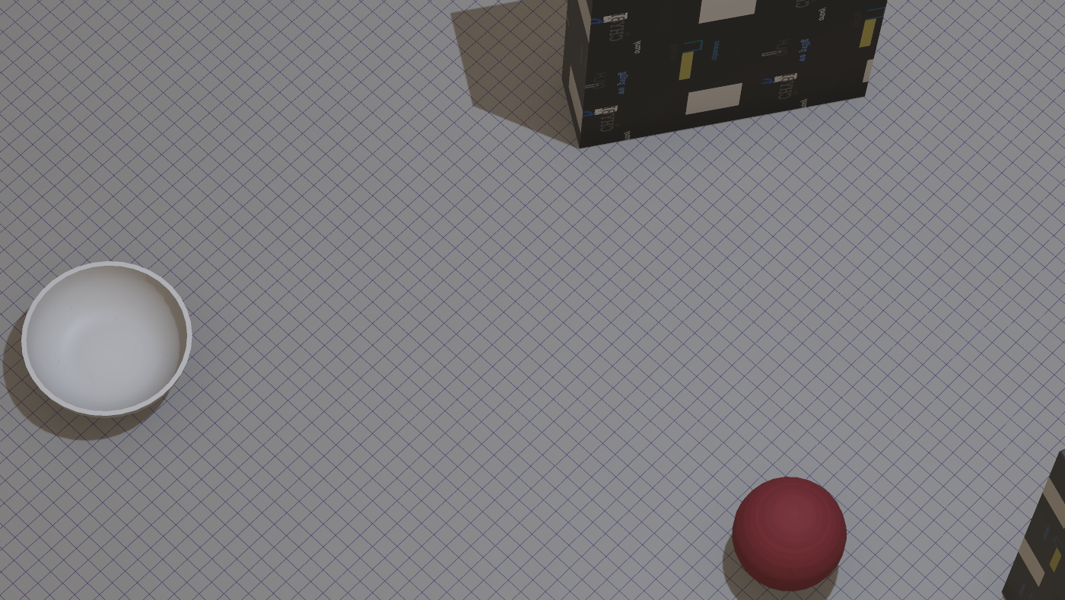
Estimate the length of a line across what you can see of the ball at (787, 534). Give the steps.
Physical size ≈ 6.7 cm
Edges: (732, 534), (846, 534)
Size in the image = 846 − 732 = 114 px
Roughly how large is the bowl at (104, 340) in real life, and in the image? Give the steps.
Physical size ≈ 10.0 cm
Edges: (49, 396), (164, 281)
Size in the image = √((164 − 49)² + (396 − 281)²) = 163 px
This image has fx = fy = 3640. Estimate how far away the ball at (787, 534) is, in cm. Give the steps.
Depth = focal length × physical size / size in the image = 3640 × 6.7 / 114 = 213.9 cm
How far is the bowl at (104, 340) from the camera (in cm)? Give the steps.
Depth = focal length × physical size / size in the image = 3640 × 10.0 / 163 = 223.3 cm
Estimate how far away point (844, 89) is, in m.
2.32
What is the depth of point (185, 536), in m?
2.19
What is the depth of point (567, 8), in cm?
224.8
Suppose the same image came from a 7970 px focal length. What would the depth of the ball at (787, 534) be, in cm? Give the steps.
Depth = focal length × physical size / size in the image = 7970 × 6.7 / 114 = 468.4 cm
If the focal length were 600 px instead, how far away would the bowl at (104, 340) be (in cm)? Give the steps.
Depth = focal length × physical size / size in the image = 600 × 10.0 / 163 = 36.8 cm
